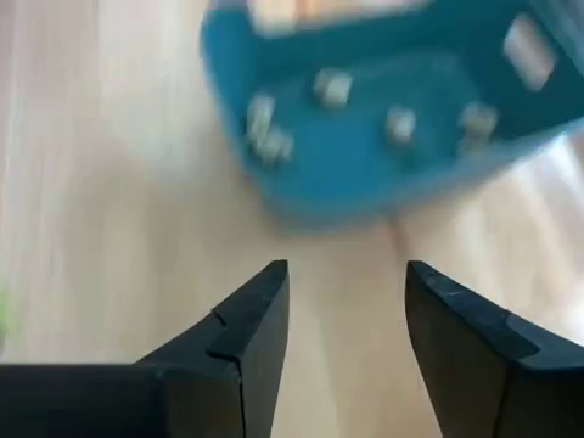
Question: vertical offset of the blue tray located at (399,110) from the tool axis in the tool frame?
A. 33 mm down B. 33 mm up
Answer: B

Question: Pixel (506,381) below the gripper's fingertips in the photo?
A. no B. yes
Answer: B

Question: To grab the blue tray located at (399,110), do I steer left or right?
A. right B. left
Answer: A

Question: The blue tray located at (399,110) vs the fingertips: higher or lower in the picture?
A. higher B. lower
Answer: A

